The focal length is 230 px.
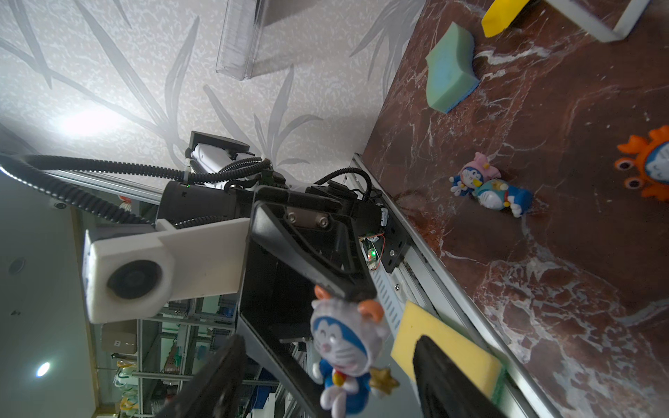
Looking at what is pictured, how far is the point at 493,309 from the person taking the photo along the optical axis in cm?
22.6

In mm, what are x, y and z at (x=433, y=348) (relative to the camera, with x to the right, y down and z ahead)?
(37, 44, 81)

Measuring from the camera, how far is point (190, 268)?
0.138m

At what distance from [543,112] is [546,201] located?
0.278 feet

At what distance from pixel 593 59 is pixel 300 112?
0.566 m

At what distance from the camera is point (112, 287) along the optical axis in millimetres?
111

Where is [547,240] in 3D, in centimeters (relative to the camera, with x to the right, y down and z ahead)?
(18.7, 2.4, 19.9)

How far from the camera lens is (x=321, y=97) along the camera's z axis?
2.119 ft

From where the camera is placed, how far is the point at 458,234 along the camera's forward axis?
28.6 centimetres

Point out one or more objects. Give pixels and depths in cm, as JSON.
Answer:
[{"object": "teal figurine", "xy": [501, 195], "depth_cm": 22.4}, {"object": "pink figurine", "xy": [470, 177], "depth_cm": 25.8}]

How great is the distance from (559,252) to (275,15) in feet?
2.186

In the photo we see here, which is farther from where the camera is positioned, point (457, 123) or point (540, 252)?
point (457, 123)

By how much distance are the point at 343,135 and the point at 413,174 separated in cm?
34.5

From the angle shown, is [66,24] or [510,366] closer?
[510,366]

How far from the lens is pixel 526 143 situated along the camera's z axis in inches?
9.27

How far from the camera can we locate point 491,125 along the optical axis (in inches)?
11.00

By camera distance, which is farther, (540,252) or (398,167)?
(398,167)

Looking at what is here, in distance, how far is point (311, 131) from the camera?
686 mm
